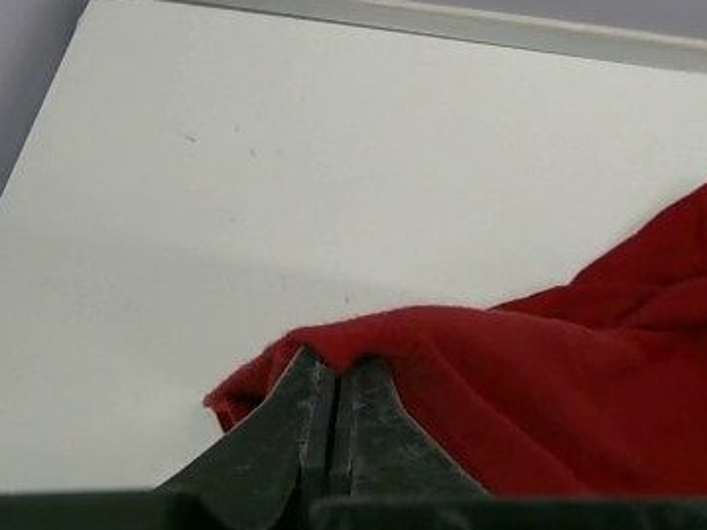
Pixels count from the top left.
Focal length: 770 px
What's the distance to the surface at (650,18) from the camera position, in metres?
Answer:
I'd say 0.616 metres.
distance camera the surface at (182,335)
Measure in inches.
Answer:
About 21.1 inches.
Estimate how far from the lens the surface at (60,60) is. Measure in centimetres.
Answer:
Its depth is about 67.9 centimetres.
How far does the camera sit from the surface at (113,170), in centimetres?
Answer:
Estimated at 59.9 centimetres.
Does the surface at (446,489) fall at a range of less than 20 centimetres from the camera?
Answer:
Yep.
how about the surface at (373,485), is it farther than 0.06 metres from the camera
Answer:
Yep.
